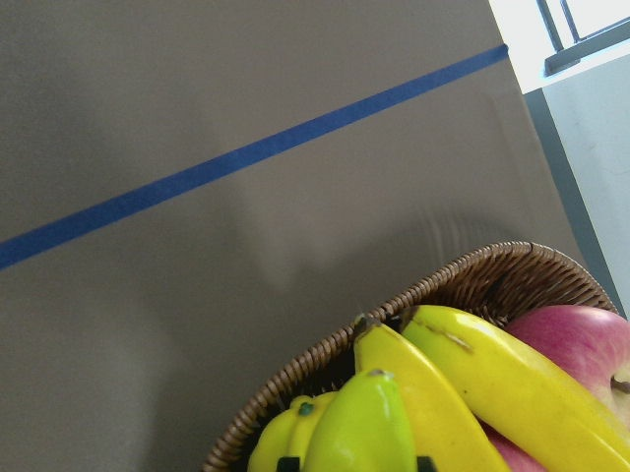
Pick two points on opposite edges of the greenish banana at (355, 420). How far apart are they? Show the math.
Actual size ≈ 2.8 cm
Edge pixels: (319, 420), (409, 420)
Size in the image = 409 - 319 = 90 px
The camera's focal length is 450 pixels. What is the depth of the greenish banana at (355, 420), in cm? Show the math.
Distance from the camera = focal length · actual size / size in the image = 450 · 2.8 / 90 = 14.0 cm
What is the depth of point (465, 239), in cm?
29.8
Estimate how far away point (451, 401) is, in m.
0.171
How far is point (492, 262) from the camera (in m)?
0.255
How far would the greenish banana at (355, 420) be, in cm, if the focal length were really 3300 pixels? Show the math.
Distance from the camera = focal length · actual size / size in the image = 3300 · 2.8 / 90 = 102.7 cm
